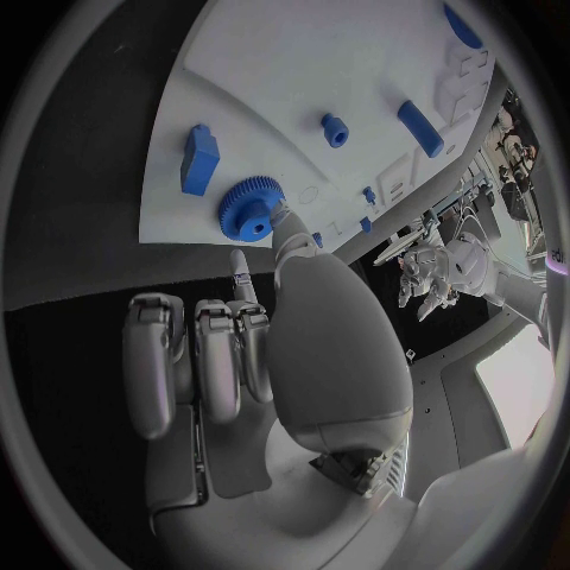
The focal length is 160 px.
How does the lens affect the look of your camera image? fisheye distortion with dark corners
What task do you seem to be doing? handling a blue gear
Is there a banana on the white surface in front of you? No, there is no banana on the white surface.
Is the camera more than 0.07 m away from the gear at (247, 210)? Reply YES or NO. YES
